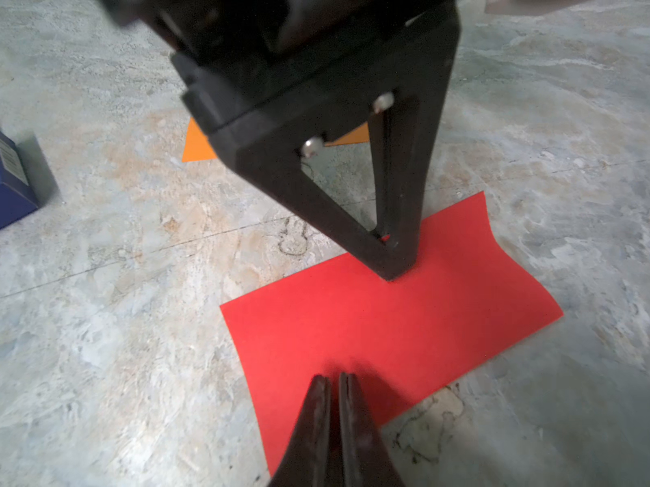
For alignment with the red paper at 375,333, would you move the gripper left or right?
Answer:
Right
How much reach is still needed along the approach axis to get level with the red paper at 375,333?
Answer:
Approximately 18 millimetres
